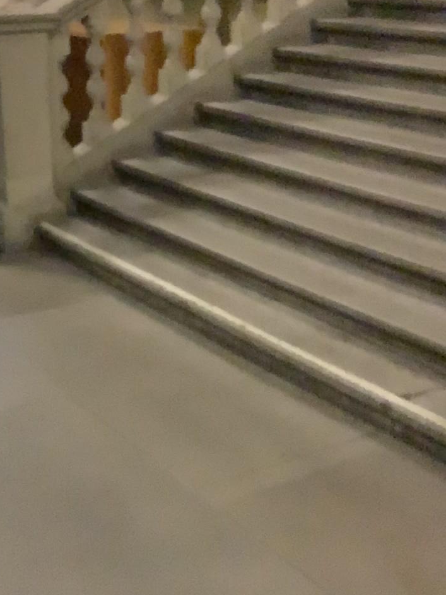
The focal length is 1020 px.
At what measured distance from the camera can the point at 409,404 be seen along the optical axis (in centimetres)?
366

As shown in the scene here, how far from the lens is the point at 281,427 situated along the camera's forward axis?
147 inches

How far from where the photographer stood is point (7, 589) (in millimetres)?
2743

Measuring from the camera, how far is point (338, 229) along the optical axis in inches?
186

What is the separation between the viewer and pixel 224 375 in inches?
164

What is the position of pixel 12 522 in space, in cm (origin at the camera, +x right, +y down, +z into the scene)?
(-65, 69, 307)

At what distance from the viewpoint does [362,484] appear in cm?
335

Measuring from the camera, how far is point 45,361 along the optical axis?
14.0ft

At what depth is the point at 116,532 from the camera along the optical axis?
3036 millimetres

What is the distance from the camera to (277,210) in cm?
498
